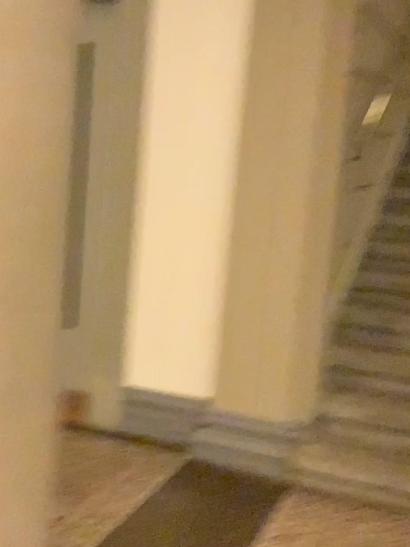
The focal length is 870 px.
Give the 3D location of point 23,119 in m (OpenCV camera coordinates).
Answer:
(-0.32, -0.27, 1.55)

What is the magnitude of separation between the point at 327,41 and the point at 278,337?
131cm

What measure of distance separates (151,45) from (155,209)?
75 centimetres

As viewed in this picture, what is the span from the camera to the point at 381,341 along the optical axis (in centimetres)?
467

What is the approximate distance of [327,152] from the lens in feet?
12.8

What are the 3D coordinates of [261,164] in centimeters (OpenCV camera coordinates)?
(25, -48, 381)

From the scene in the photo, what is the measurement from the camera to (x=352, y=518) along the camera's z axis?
11.9 feet

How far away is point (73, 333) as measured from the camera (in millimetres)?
4341

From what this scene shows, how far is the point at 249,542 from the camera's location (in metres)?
3.34

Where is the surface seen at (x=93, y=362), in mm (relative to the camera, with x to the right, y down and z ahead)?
(-543, 430, 4264)

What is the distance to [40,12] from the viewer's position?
1.52 metres

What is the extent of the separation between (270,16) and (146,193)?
38.5 inches

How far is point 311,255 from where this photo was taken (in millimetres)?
3898

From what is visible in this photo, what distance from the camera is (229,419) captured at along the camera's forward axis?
4.00 metres

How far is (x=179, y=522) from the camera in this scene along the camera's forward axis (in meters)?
3.46
